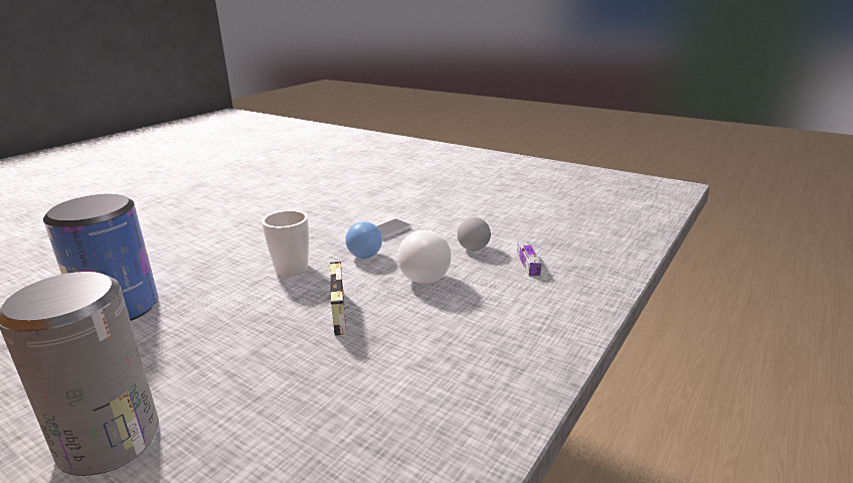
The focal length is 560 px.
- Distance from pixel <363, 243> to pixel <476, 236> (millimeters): 129 mm
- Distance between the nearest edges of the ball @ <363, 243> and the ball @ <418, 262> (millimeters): 43 mm
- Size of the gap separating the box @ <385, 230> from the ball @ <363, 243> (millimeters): 27 mm
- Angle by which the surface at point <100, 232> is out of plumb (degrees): 0 degrees
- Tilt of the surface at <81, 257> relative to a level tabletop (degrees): 90 degrees
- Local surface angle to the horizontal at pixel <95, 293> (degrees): 0 degrees
